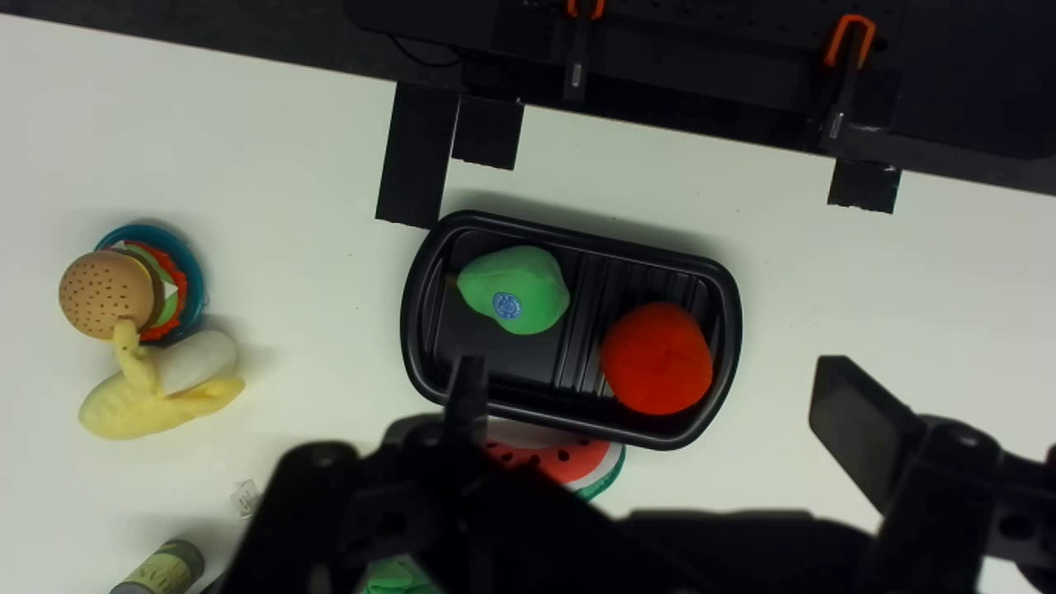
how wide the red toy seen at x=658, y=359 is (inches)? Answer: 3.0 in
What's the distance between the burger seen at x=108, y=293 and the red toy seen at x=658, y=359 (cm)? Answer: 39.3 cm
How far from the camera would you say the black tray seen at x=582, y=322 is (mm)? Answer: 482 mm
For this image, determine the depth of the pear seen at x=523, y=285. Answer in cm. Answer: 42.0 cm
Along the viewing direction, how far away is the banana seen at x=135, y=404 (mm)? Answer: 456 mm
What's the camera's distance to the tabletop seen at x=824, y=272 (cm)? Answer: 47.4 cm
